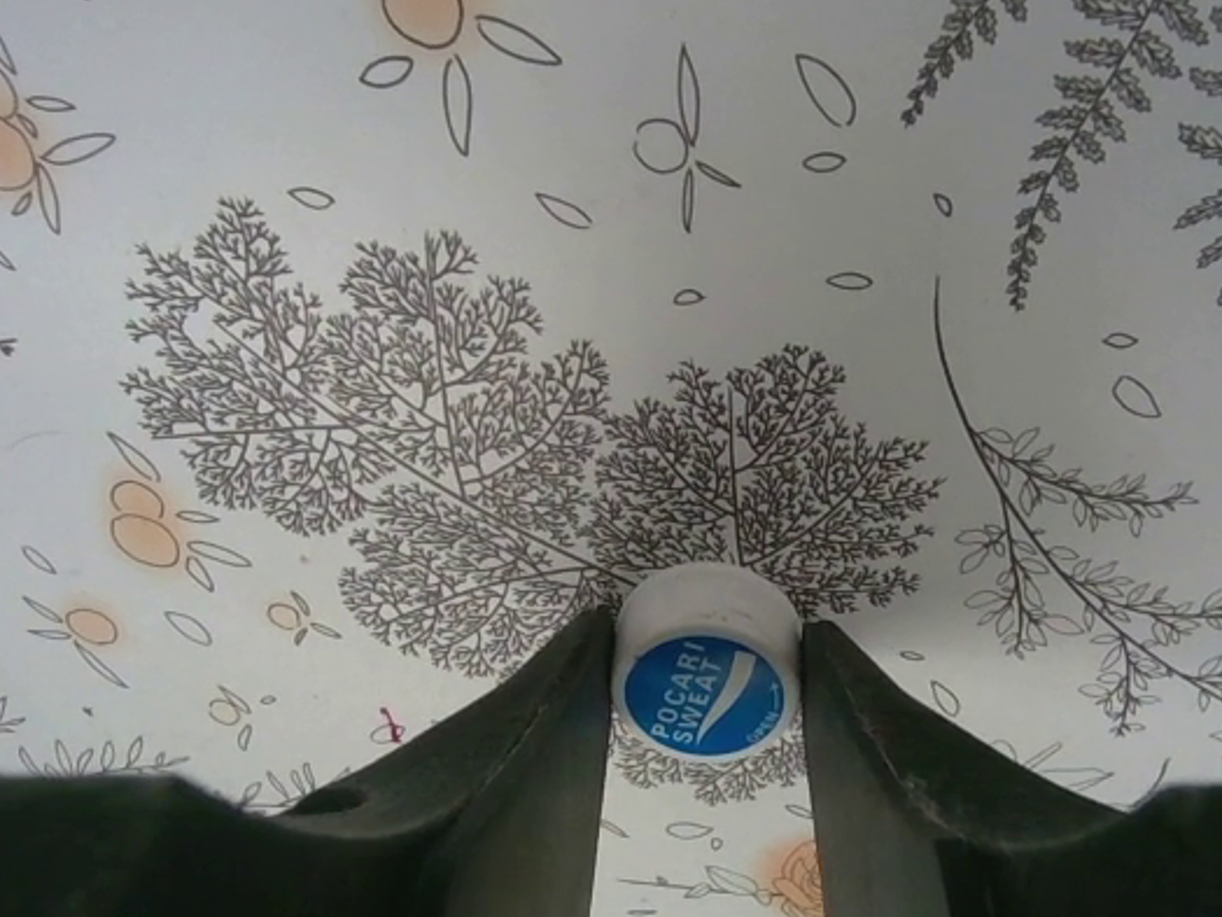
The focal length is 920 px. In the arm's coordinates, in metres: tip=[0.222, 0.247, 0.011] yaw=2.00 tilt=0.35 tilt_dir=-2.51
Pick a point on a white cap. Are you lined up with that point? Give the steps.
White cap: at (705, 696)
Where the gripper would land: (705, 634)
Gap right in the picture: about 0.001 m
Gap up in the picture: about -0.003 m
Picture right, in the arm's axes = (cos(yaw), sin(yaw)) = (cos(2.00), sin(2.00)) = (-0.416, 0.909)
Picture up, in the arm's axes = (-sin(yaw), cos(yaw)) = (-0.909, -0.416)
Move = gap right * picture right + gap up * picture up = 0.001 * (-0.416, 0.909) + (-0.003) * (-0.909, -0.416) = (0.002, 0.002) m
Target = tip + move = (0.222, 0.247) + (0.002, 0.002) = (0.224, 0.249) m
Length of the move = sqrt(0.002^2 + 0.002^2) = 0.003 m
Lined up (within 0.02 m)? 0.003 < 0.02, so yes
